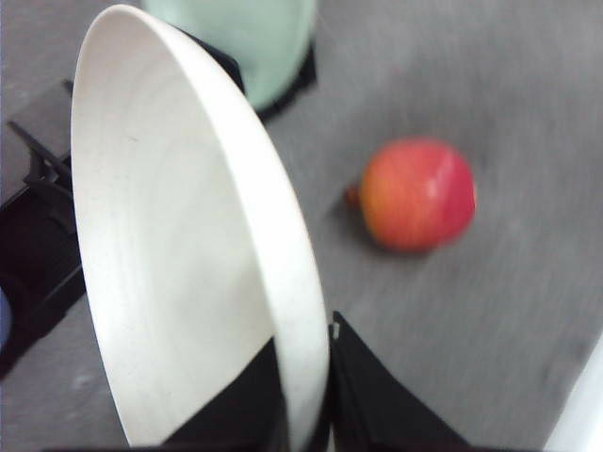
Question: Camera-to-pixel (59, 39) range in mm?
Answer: The camera sees pixel (59, 39) at a depth of 503 mm.

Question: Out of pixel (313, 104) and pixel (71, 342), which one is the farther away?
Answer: Between pixel (313, 104) and pixel (71, 342), the one lying at greater depth is pixel (313, 104).

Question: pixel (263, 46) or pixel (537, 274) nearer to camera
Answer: Between pixel (263, 46) and pixel (537, 274), the one that comes first in depth is pixel (537, 274).

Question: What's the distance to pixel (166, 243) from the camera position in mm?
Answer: The photo places pixel (166, 243) at a depth of 209 mm.

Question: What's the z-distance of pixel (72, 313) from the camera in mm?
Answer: Relative to the camera, pixel (72, 313) sits at a depth of 336 mm.

